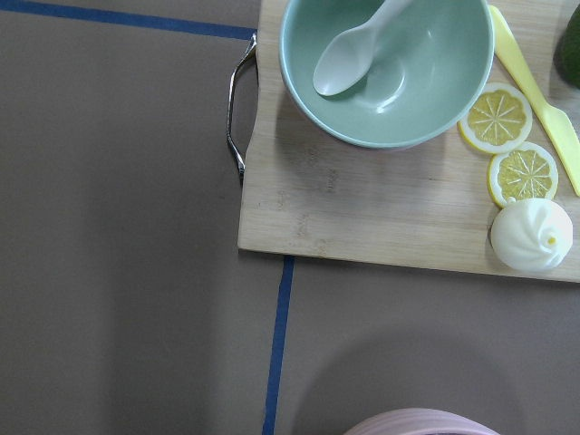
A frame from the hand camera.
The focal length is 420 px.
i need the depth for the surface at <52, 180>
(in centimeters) 34.4 cm
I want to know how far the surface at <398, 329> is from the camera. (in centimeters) 35.2 cm
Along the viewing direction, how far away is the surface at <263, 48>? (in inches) 13.2 in
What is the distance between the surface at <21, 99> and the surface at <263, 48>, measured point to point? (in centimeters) 20.3 cm
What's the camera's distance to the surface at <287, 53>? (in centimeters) 27.7 cm
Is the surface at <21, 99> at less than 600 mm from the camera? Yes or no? yes
